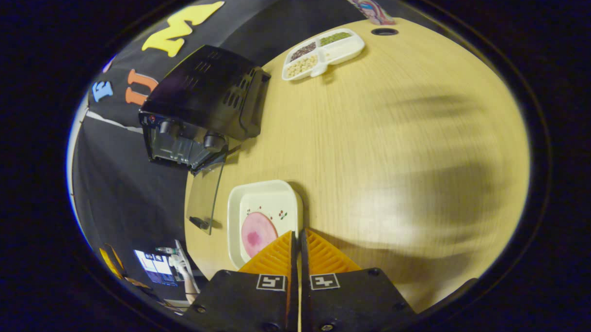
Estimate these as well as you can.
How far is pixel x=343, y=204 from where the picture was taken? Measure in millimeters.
129mm
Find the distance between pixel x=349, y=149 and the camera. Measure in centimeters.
13.9cm
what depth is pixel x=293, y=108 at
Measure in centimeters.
21.1cm
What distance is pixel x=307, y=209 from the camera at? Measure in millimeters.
153mm
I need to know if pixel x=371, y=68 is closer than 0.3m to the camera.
yes
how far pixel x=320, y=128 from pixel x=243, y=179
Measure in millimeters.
164mm
